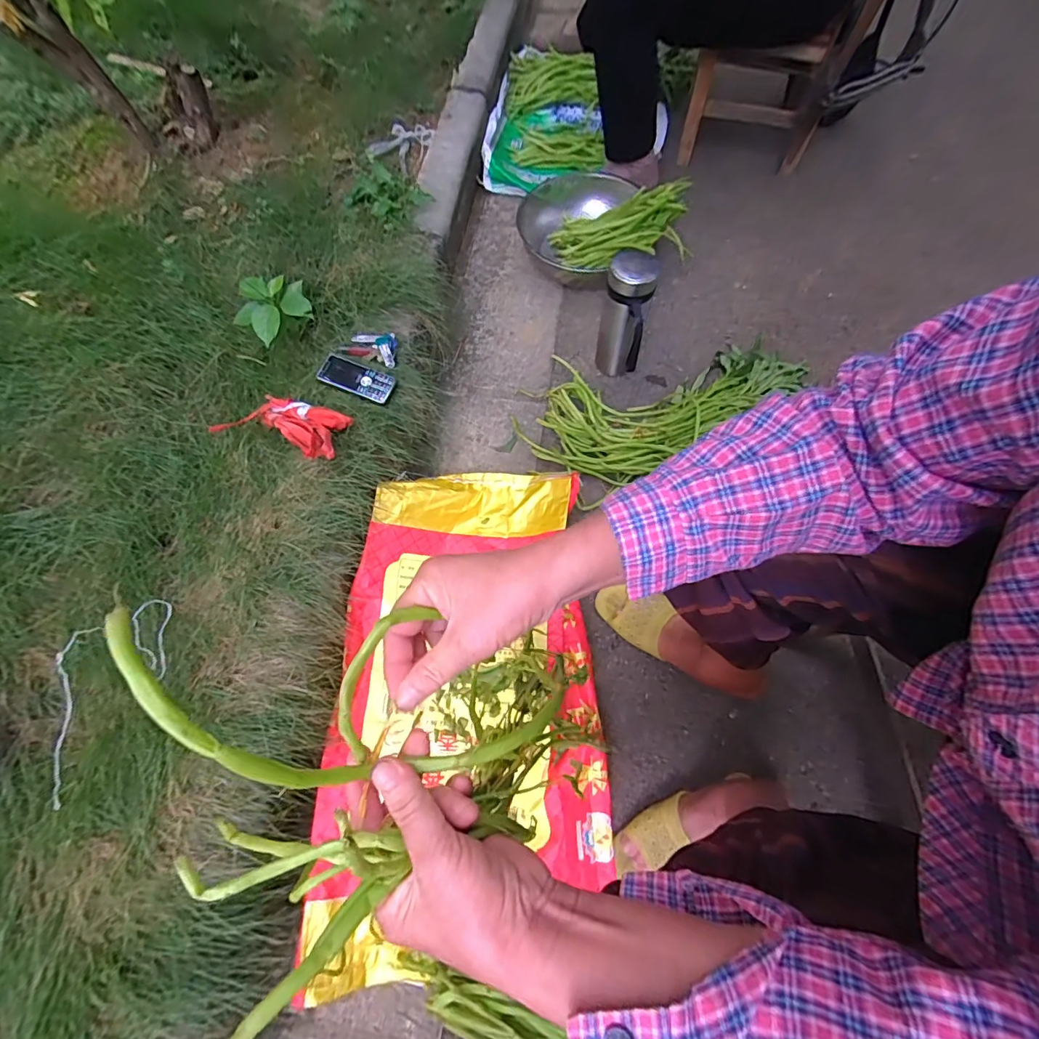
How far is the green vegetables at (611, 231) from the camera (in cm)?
106.3
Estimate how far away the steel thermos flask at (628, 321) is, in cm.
87.5
